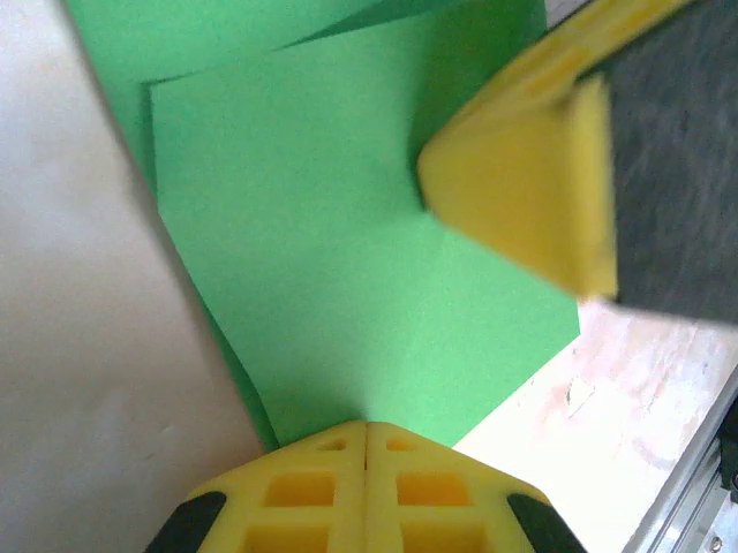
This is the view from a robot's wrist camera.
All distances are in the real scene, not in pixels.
Any idea how far point (664, 410) is from point (452, 243)? Answer: roughly 16.1 cm
Judging from the image, how far is point (503, 283) from point (157, 453)? Answer: roughly 8.4 cm
Out of point (664, 410) and point (157, 453), which is closer in? Answer: point (157, 453)
What's the distance to point (306, 209) from the camera position? Answer: roughly 7.8 cm
Which object, point (269, 410) or point (479, 363), has more distance to the camera? Answer: point (479, 363)
How far away from the viewer does point (452, 243) sit? Answer: roughly 10.0 cm
